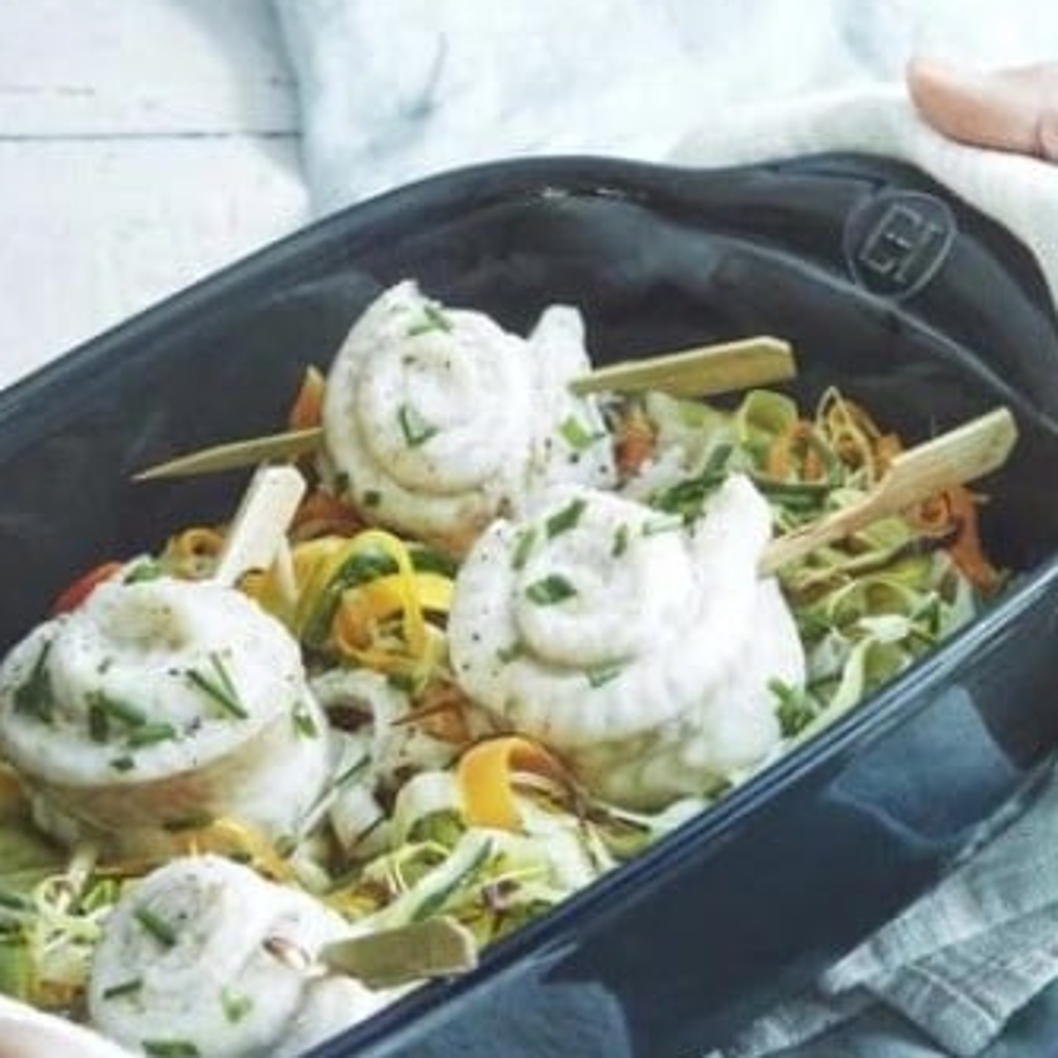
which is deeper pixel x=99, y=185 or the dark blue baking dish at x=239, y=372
pixel x=99, y=185
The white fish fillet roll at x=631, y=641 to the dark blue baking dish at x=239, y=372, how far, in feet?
0.5 feet
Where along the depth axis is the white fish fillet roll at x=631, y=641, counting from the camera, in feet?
4.1 feet
